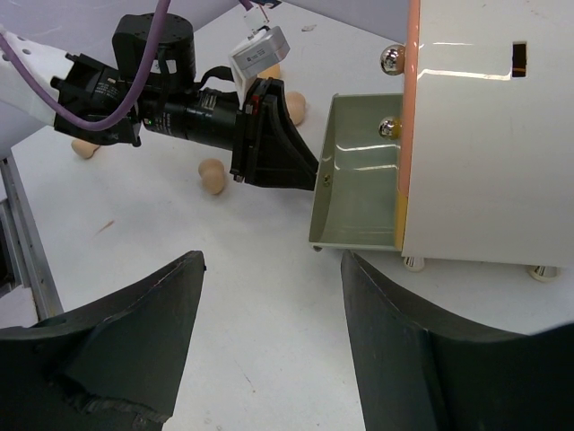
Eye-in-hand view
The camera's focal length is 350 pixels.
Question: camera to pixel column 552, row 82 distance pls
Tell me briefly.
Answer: From the viewpoint of this photo, pixel column 552, row 82 is 20.2 centimetres away.

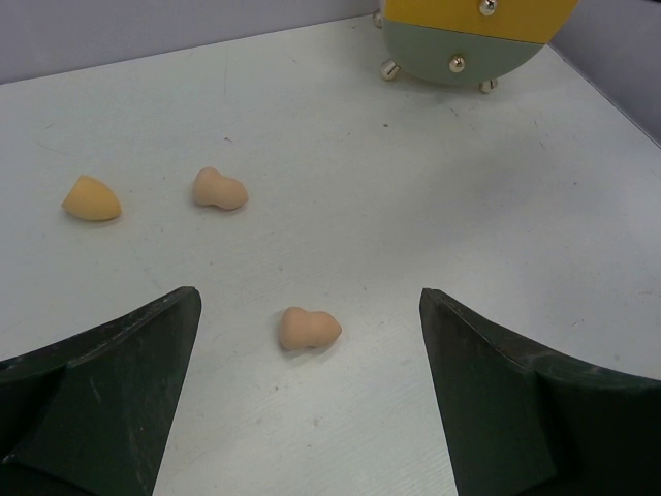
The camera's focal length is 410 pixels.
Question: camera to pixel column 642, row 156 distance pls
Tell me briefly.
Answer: From the viewpoint of this photo, pixel column 642, row 156 is 59.0 centimetres away.

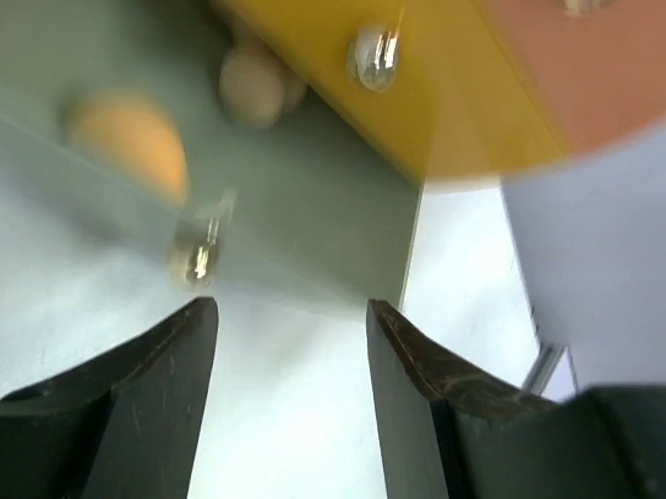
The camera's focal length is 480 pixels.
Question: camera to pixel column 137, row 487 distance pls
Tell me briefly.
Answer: From the viewpoint of this photo, pixel column 137, row 487 is 8.3 centimetres away.

